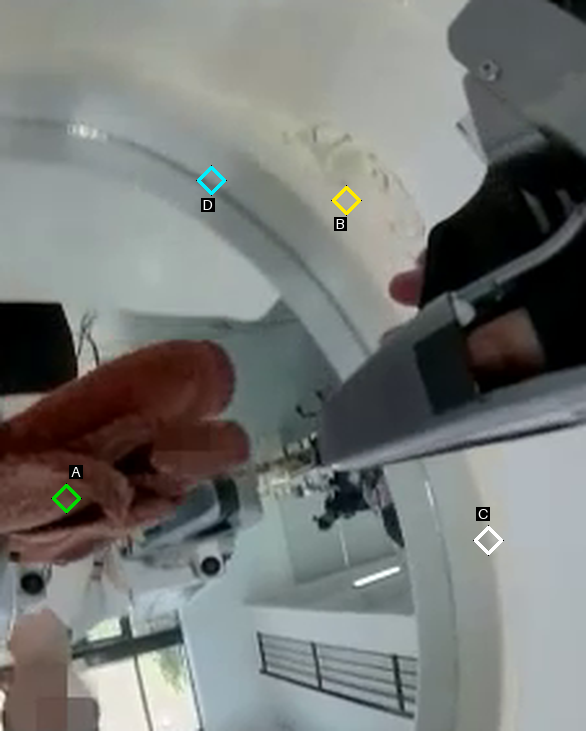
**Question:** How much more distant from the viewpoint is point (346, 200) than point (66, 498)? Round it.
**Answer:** Approx. 22 cm

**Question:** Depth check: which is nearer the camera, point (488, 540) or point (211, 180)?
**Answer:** Point (488, 540)

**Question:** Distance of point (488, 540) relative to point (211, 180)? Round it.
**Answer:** Approx. 29 cm

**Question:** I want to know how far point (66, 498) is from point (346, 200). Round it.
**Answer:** Approx. 28 cm

